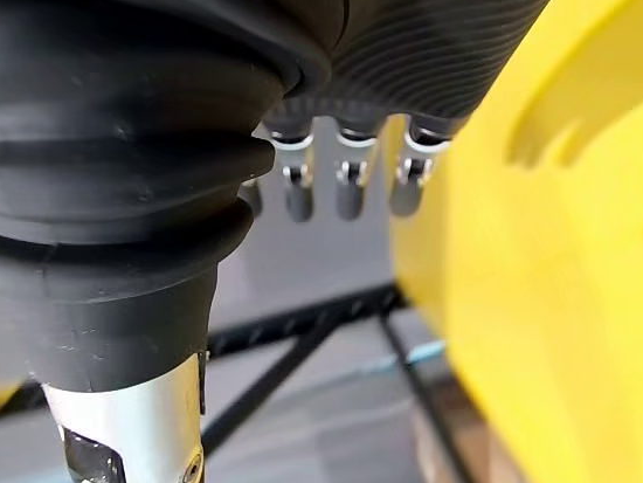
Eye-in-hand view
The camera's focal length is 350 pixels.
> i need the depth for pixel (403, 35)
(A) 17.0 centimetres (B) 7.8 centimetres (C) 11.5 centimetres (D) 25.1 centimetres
(B)
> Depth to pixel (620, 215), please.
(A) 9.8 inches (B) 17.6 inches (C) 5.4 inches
(C)
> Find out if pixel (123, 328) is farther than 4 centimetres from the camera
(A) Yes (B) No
(A)
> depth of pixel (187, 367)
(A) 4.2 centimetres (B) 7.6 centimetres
(B)
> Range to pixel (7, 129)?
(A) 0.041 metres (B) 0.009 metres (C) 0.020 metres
(A)
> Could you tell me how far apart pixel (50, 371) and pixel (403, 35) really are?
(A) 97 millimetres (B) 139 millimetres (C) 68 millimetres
(A)
